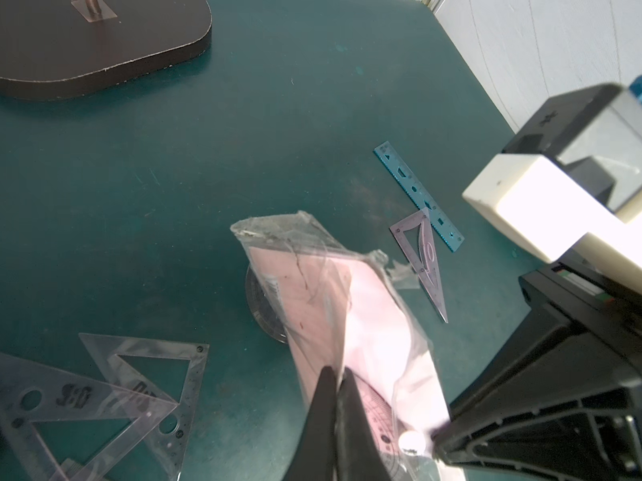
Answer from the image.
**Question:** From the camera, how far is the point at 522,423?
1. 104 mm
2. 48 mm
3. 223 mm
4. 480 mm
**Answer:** 1. 104 mm

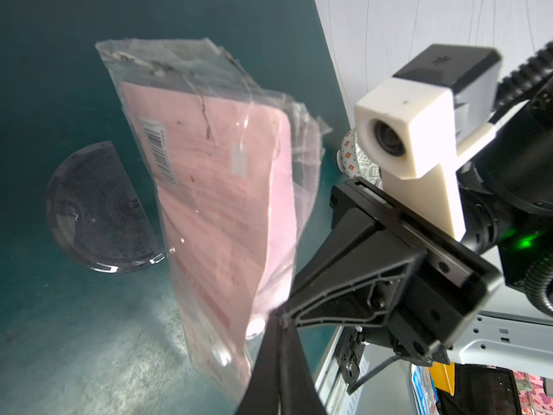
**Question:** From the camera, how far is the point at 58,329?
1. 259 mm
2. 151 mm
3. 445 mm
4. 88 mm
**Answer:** 2. 151 mm

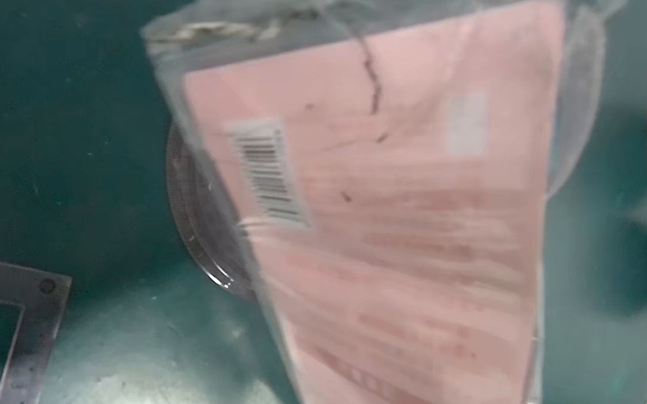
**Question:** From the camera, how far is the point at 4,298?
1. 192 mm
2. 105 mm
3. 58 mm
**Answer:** 2. 105 mm

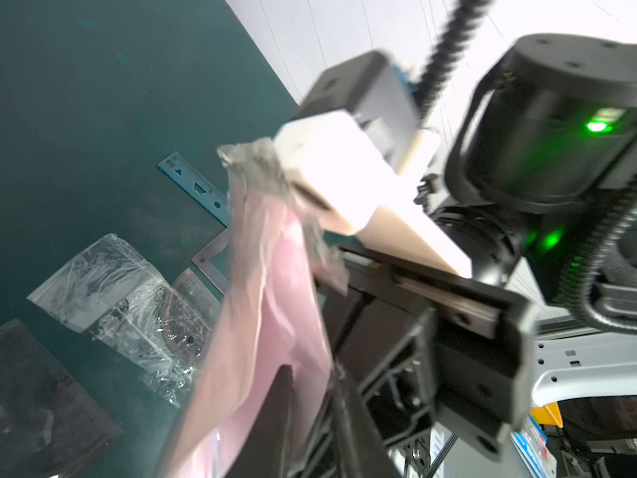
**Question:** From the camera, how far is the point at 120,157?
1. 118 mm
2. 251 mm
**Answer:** 2. 251 mm

